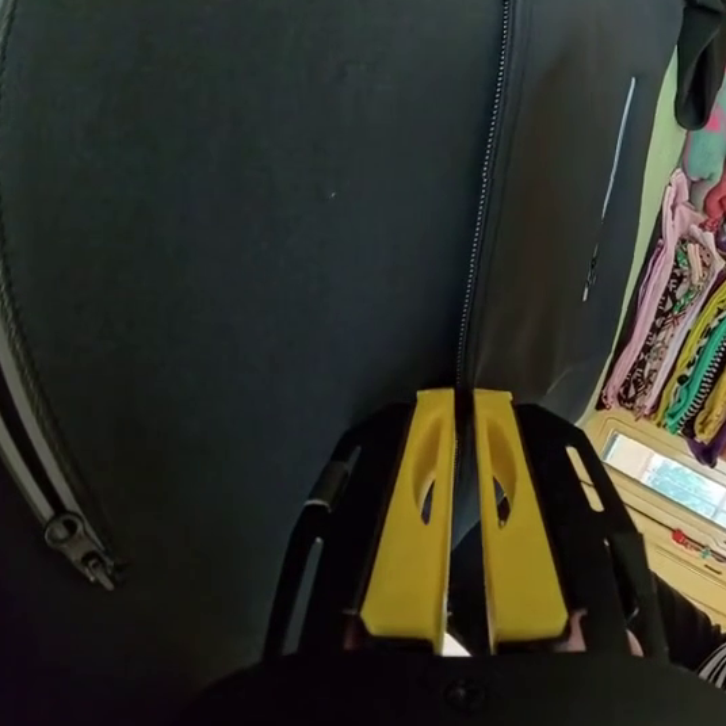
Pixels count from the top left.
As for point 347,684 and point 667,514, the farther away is point 667,514.
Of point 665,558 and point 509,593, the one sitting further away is point 665,558.
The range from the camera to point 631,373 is 0.481 metres.
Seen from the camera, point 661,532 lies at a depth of 0.980 metres.
